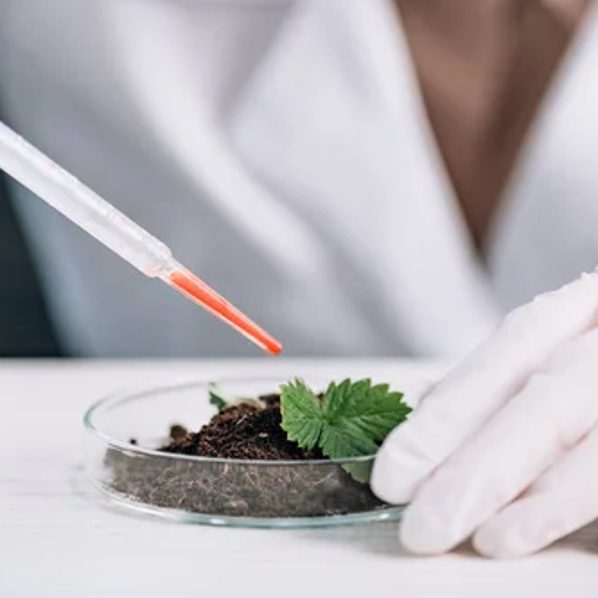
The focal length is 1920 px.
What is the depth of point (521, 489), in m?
0.498
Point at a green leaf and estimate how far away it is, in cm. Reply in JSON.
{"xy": [342, 417], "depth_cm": 52.2}
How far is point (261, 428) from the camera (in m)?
0.526
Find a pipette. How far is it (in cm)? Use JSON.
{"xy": [79, 203], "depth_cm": 53.9}
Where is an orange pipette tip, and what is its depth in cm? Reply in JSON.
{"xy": [223, 309], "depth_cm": 54.5}
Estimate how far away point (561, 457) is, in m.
0.508
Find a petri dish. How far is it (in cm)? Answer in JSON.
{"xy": [221, 476], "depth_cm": 50.5}
